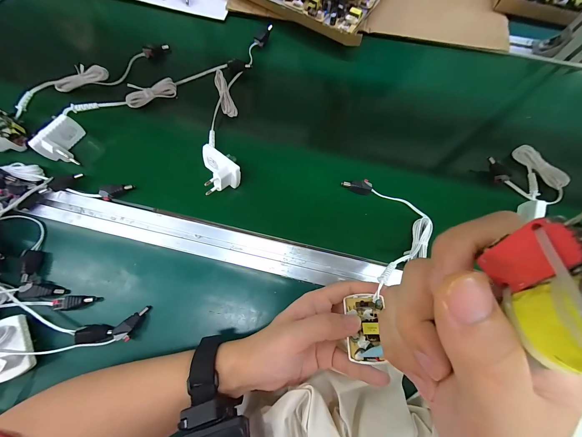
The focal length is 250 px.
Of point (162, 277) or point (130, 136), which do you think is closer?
point (162, 277)

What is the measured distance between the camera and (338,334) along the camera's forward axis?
0.196 m

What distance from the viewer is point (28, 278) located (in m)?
0.288

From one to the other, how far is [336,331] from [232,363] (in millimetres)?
101

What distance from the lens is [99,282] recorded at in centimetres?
29.5

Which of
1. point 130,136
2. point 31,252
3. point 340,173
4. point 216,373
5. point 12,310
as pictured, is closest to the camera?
point 216,373

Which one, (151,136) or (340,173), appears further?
(340,173)

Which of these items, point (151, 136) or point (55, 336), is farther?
point (151, 136)

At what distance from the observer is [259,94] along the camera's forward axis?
895 mm

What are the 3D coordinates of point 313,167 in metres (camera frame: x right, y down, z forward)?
(0.048, -0.109, 0.524)

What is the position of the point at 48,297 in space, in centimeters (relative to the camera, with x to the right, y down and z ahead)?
(-28.4, 9.3, 28.7)

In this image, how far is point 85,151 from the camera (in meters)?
0.370

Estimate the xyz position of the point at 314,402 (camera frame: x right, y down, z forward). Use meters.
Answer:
(0.021, 0.163, 0.218)

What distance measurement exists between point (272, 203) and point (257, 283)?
0.227m

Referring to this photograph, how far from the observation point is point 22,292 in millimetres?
276

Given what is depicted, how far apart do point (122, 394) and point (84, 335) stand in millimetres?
88

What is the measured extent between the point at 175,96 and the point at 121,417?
0.410 metres

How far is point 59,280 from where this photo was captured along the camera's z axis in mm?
300

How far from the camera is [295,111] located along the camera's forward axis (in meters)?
0.970

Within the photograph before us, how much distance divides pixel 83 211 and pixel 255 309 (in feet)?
0.868

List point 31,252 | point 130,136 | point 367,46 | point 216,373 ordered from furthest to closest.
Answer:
point 367,46
point 130,136
point 31,252
point 216,373

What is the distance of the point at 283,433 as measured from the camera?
0.206 meters

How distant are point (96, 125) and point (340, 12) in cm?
42.3
